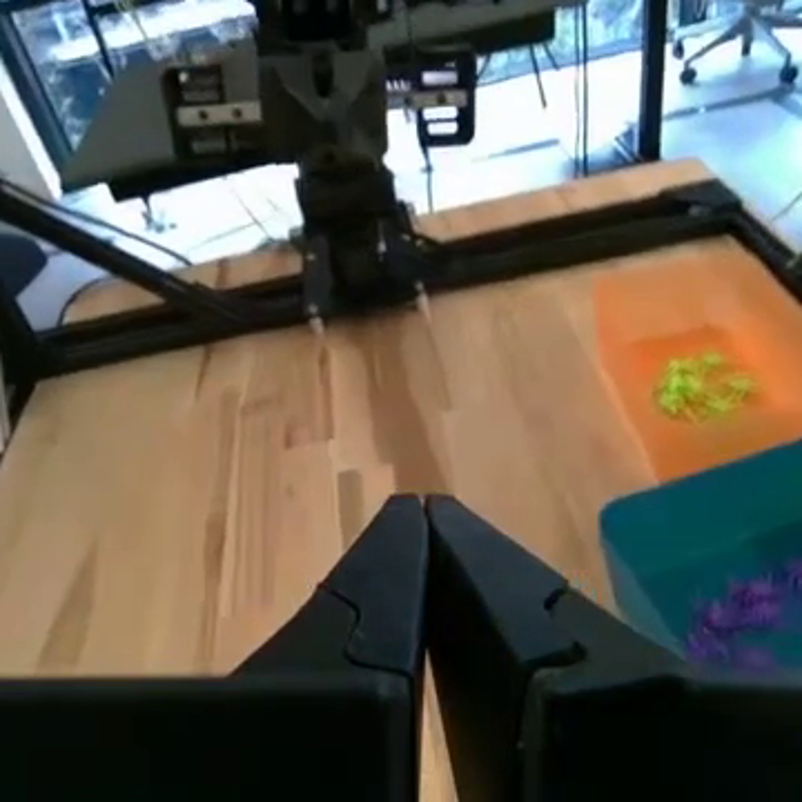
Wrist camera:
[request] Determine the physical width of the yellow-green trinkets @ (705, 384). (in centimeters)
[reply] 7.4
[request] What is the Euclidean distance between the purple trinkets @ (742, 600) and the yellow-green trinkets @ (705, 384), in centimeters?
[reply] 19.6
